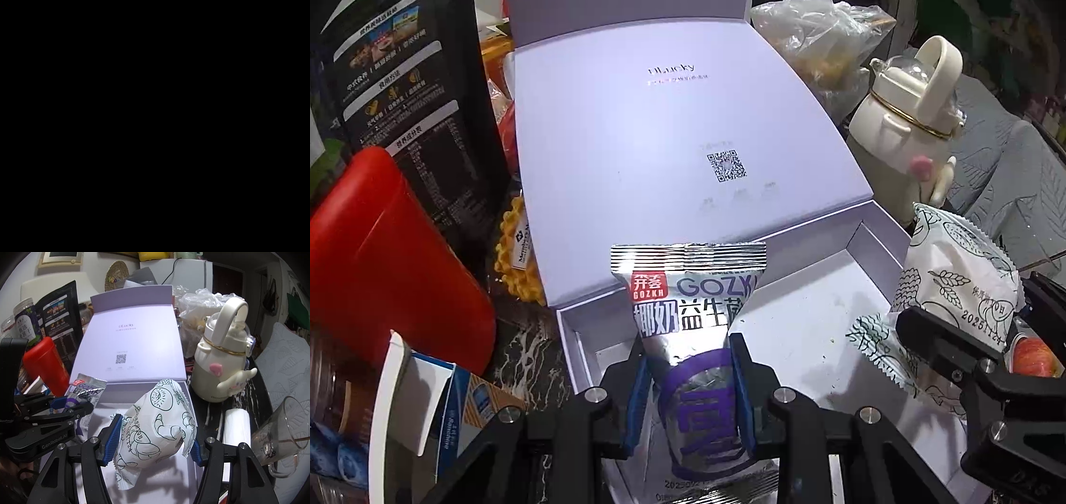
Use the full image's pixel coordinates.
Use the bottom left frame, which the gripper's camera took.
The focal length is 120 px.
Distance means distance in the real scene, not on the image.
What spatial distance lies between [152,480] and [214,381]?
0.178 metres

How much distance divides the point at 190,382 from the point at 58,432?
0.258 metres

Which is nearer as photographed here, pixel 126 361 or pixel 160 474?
pixel 160 474

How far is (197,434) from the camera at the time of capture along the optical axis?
0.082 m

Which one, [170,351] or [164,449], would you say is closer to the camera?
[164,449]

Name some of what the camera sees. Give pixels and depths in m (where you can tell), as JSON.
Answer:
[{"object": "cream bottle", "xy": [218, 368], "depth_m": 0.155}, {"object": "red canister", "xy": [45, 366]}, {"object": "white pastry bag", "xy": [159, 426], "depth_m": 0.079}, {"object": "glass mug", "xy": [280, 434]}, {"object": "black pouch", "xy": [60, 316]}, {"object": "open lilac box", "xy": [127, 345], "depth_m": 0.219}]

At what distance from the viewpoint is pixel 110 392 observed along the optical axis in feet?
0.685

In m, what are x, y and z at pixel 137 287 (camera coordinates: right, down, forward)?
(-0.038, -0.247, 0.226)

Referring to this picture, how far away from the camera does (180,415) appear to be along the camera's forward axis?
8.6cm

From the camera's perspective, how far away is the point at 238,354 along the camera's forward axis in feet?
0.454

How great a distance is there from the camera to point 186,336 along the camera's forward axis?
0.973 feet

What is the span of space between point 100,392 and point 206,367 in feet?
0.549

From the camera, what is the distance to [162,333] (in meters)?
0.225

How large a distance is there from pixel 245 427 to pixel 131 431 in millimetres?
188

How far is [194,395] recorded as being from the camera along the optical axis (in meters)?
0.240

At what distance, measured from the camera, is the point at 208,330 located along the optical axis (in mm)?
154

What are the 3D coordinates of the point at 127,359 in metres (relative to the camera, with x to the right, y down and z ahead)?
(-0.044, -0.044, 0.208)

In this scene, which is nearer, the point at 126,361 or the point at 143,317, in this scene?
the point at 126,361
